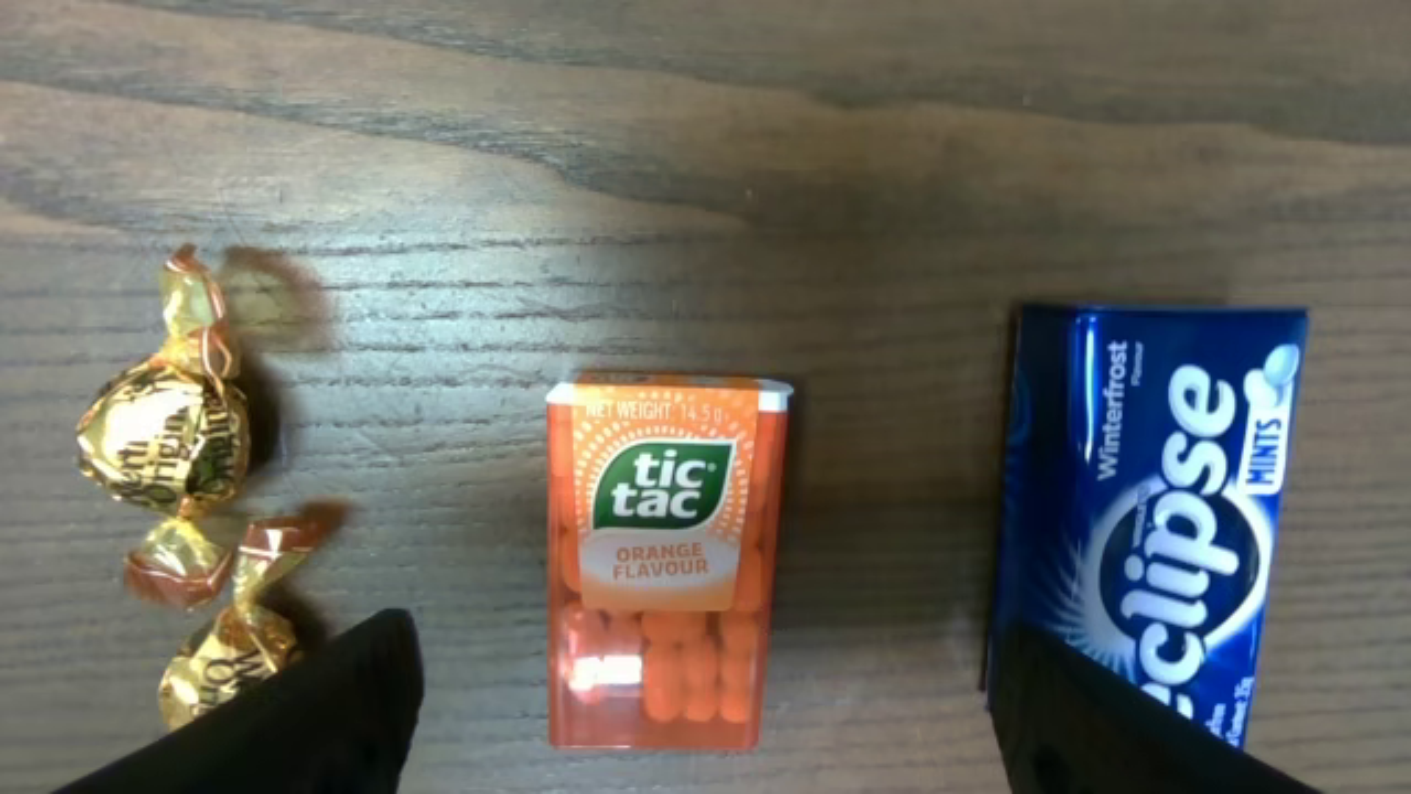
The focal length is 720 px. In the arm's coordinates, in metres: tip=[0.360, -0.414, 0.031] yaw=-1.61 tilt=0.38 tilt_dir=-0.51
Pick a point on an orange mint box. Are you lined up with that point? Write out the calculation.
Orange mint box: at (666, 561)
Going straight down, the gripper lands at: (678, 606)
Error right in the image ≈ -0.002 m
Error up in the image ≈ 0.008 m
Image right, in the arm's axes = (cos(yaw), sin(yaw)) = (cos(-1.61), sin(-1.61)) = (-0.039, -0.999)
Image up, in the arm's axes = (-sin(yaw), cos(yaw)) = (0.999, -0.039)
Move = error right × image right + error up × image up = -0.002 × (-0.039, -0.999) + 0.008 × (0.999, -0.039) = (0.008, 0.002) m
Goal = tip + move = (0.360, -0.414) + (0.008, 0.002) = (0.368, -0.412) m
Distance to move = √(0.008² + 0.002²) = 0.008 m
Lined up (within 0.02 m)? 0.008 < 0.02, so yes
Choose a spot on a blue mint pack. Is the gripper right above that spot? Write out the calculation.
Blue mint pack: at (1158, 530)
Going straight down, the gripper lands at: (678, 606)
Error right in the image ≈ 0.071 m
Error up in the image ≈ 0.015 m
Image right, in the arm's axes = (cos(yaw), sin(yaw)) = (cos(-1.61), sin(-1.61)) = (-0.039, -0.999)
Image up, in the arm's axes = (-sin(yaw), cos(yaw)) = (0.999, -0.039)
Move = error right × image right + error up × image up = 0.071 × (-0.039, -0.999) + 0.015 × (0.999, -0.039) = (0.012, -0.072) m
Goal = tip + move = (0.360, -0.414) + (0.012, -0.072) = (0.372, -0.486) m
Distance to move = √(0.012² + (-0.072)²) = 0.073 m
Lined up (within 0.02 m)? 0.073 ≥ 0.02, so no
